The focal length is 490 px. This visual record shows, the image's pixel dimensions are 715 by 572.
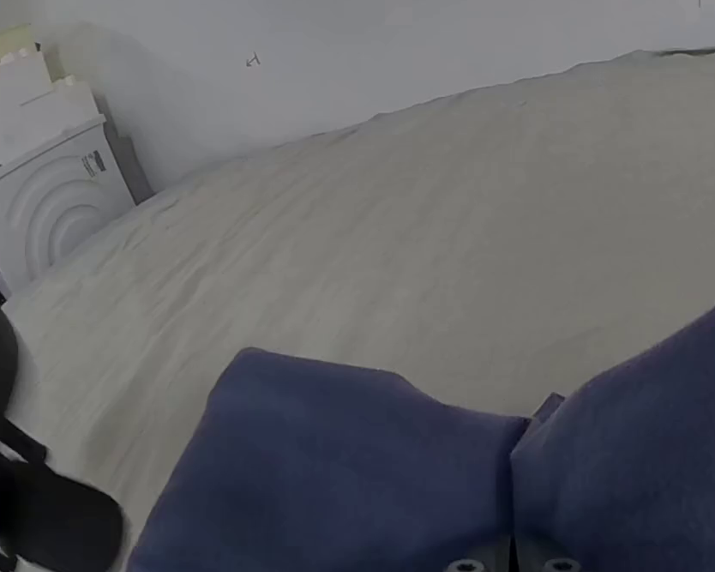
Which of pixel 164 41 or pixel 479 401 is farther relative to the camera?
pixel 164 41

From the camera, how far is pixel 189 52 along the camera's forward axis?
4.593ft

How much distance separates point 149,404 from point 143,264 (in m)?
0.386

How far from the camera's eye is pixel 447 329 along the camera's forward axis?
0.227 m

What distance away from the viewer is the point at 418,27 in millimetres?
1095

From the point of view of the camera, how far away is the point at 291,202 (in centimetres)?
55.7

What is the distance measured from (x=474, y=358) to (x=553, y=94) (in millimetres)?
582

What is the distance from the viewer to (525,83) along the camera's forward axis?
847 mm

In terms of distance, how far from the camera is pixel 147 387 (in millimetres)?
313

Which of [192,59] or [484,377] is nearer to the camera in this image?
[484,377]

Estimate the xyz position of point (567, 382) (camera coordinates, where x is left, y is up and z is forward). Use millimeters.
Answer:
(-76, -36, 165)

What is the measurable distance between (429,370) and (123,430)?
20.0cm

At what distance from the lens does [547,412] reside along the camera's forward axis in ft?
0.504

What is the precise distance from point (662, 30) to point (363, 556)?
1.170m

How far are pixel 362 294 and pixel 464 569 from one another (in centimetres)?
21.7

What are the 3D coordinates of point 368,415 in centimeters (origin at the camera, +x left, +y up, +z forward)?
(-0.2, -4.3, 16.1)

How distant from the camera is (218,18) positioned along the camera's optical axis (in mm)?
1303

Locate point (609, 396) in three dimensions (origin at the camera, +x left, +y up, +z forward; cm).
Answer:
(-6.8, -3.0, 11.7)

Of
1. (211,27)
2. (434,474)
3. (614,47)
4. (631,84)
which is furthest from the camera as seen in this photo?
(211,27)

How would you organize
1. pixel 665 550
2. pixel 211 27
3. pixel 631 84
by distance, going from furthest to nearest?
pixel 211 27 → pixel 631 84 → pixel 665 550

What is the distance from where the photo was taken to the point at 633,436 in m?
0.104

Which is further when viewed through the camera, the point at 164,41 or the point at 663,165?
the point at 164,41

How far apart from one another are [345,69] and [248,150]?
1.376 ft
